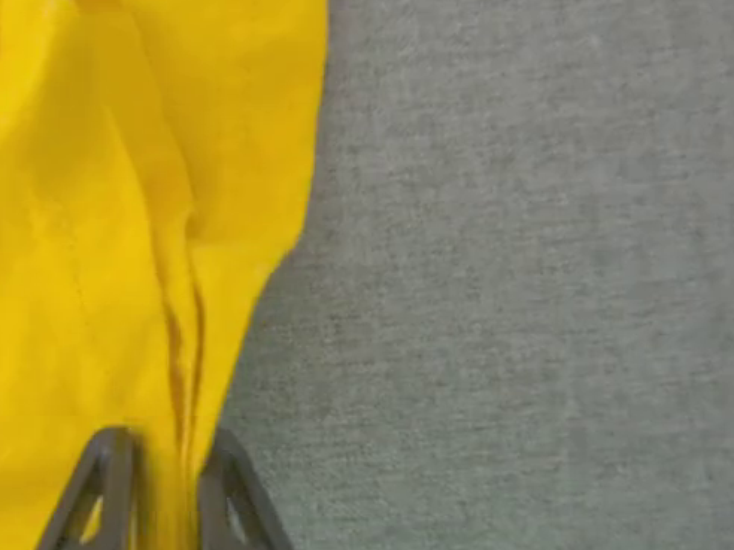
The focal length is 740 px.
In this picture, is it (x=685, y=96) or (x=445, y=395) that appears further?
(x=685, y=96)

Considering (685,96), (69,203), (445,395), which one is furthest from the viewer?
(685,96)

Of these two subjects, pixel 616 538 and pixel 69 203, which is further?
pixel 616 538

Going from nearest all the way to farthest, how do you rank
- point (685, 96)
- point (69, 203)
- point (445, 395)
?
point (69, 203) < point (445, 395) < point (685, 96)

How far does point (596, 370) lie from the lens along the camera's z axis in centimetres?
13.5

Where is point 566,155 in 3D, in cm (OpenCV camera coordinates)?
(3.2, -1.9, 14.3)

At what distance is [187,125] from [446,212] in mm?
46

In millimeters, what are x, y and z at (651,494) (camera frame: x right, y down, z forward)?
(46, 37, 132)

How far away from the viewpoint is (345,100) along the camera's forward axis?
13.9cm

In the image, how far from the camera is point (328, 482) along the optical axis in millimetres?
122

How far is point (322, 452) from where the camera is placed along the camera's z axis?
0.404 ft

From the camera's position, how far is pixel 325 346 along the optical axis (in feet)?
0.418

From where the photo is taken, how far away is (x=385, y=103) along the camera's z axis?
0.140 m

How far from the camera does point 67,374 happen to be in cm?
10.3

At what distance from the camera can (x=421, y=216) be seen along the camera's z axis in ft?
0.445

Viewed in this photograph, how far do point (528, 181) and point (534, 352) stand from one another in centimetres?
2.9

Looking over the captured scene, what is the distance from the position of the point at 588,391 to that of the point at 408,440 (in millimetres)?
31

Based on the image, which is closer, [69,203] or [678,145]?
[69,203]

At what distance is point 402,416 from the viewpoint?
5.00 inches

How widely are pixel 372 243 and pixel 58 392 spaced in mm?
59

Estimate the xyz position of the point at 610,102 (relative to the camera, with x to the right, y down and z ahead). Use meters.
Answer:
(0.040, -0.028, 0.147)

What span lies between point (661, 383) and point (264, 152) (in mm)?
76

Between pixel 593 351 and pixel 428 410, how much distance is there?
29 millimetres
